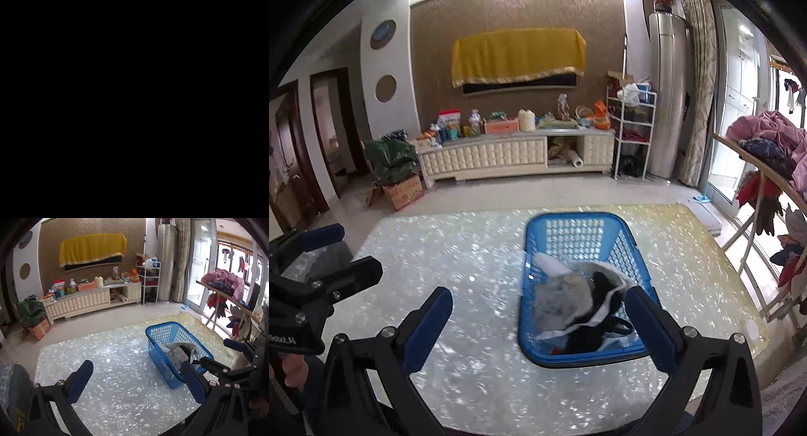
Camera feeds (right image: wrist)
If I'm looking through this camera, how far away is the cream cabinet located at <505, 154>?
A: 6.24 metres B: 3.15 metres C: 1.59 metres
C
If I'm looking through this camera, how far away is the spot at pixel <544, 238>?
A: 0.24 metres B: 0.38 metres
B
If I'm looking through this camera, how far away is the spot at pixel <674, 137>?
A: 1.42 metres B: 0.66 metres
A
